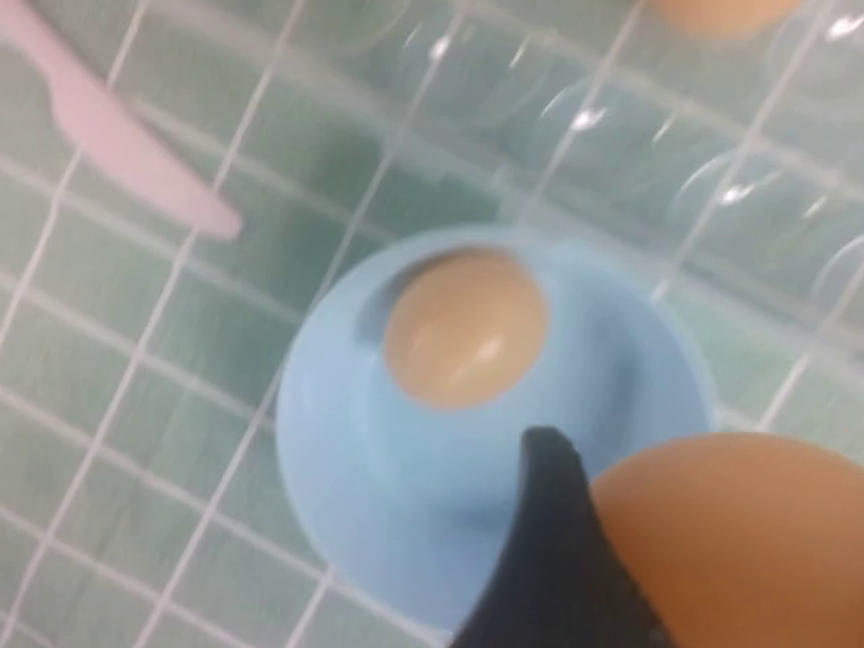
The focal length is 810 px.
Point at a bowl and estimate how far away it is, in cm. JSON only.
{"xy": [353, 488], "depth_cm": 25.6}
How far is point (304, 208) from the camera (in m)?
0.272
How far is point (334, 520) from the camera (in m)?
0.242
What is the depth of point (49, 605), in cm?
30.2
